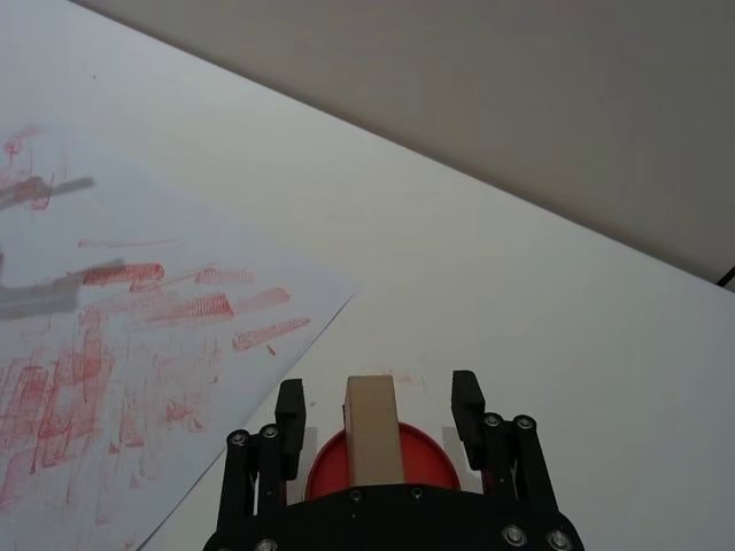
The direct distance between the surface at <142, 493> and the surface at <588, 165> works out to 0.318 meters.
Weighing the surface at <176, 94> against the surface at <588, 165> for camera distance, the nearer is the surface at <588, 165>.
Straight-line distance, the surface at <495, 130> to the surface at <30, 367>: 0.315 meters.
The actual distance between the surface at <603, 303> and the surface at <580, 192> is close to 0.085 meters.
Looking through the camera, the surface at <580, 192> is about 0.321 meters away.
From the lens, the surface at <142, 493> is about 0.185 meters away.
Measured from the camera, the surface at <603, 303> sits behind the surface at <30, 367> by 0.073 meters.
